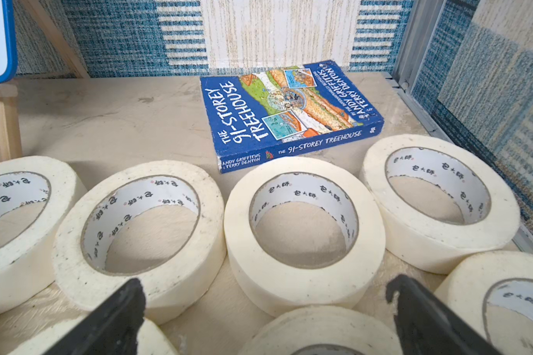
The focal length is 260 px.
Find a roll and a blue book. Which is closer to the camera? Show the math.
Roll: at (431, 242), depth: about 18.3 cm
Blue book: at (283, 112), depth: about 31.0 cm
Depths: 18.3 < 31.0
Closer: roll
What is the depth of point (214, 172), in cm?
27.4
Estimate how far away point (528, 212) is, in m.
0.28
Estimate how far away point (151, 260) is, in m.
0.21
